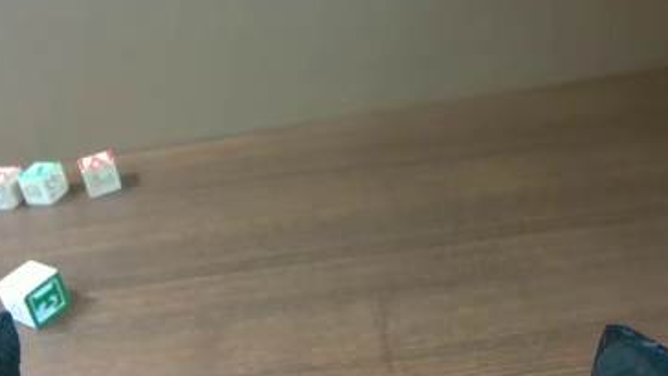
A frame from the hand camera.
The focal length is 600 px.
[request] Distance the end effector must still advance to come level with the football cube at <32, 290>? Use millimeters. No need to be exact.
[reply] 238 millimetres
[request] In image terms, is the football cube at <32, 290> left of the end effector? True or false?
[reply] true
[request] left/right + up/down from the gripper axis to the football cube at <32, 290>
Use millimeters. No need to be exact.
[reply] left: 182 millimetres, down: 184 millimetres
